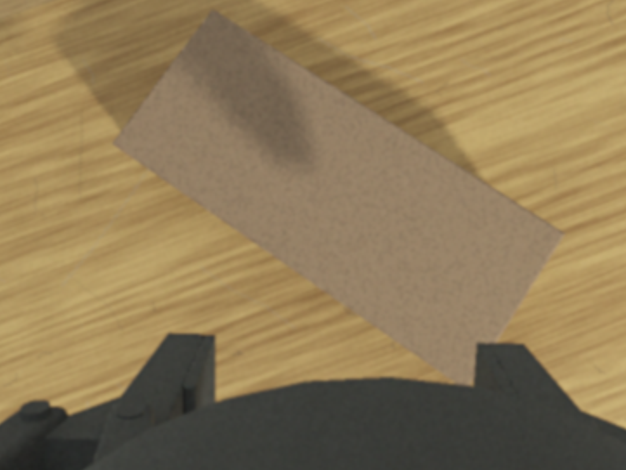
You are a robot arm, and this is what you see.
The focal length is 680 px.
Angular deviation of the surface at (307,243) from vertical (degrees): 90 deg
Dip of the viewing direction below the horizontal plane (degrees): 82 deg
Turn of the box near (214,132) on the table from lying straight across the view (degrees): 35 deg
